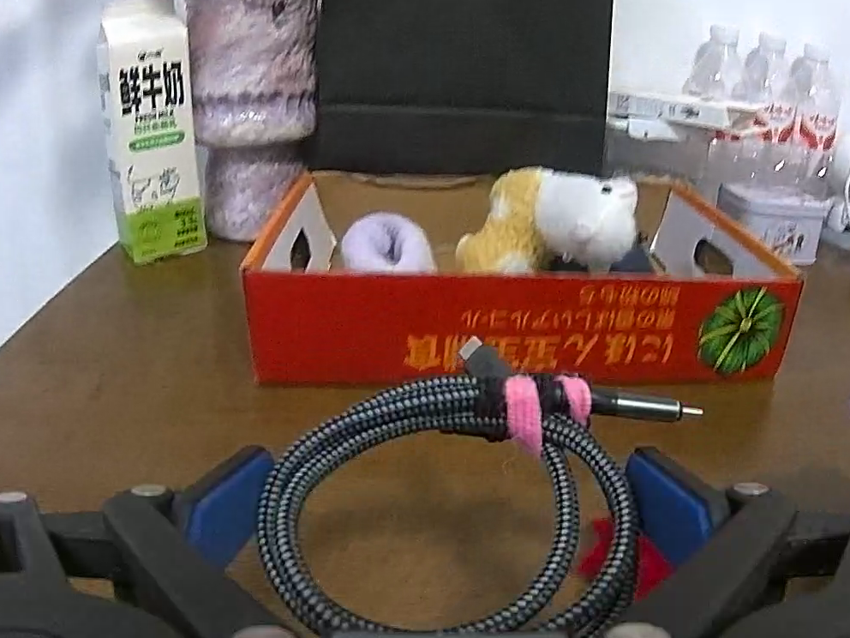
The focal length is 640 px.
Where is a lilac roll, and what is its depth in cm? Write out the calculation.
Position in the image: (385, 248)
Opposite edges: (340, 241), (429, 243)
Span in pixels = sqrt((429 - 340)^2 + (243 - 241)^2) = 89 px
Physical span: about 5.6 cm
Distance from the camera = focal length * physical span / span in pixels = 640 * 5.6 / 89 = 40.3 cm
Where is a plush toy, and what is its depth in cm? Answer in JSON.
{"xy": [569, 218], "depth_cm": 39.7}
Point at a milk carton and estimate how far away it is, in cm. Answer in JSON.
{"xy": [149, 132], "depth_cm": 48.7}
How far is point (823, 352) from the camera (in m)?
0.409
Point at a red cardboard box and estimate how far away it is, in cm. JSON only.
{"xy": [517, 334], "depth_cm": 34.6}
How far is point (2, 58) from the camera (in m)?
0.586
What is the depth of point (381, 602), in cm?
22.0
